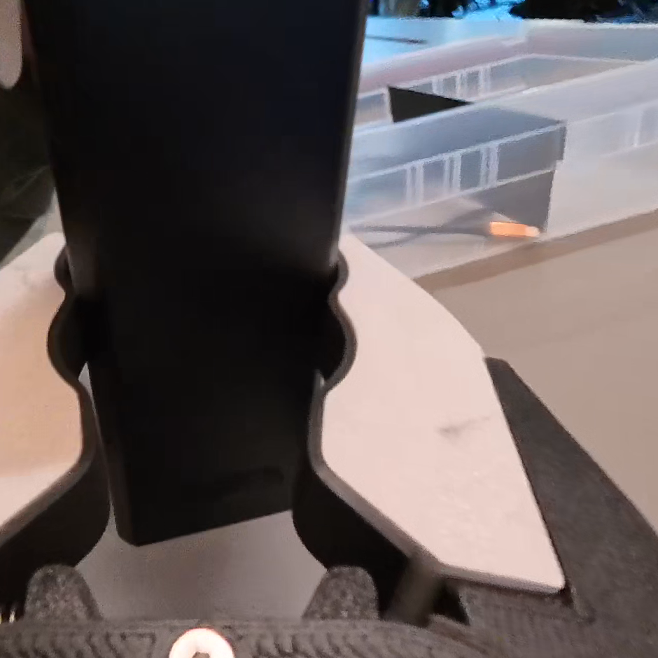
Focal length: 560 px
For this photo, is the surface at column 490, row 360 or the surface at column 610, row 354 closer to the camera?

surface at column 490, row 360

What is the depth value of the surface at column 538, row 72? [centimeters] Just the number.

54.3

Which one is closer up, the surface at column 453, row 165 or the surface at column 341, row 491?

surface at column 341, row 491

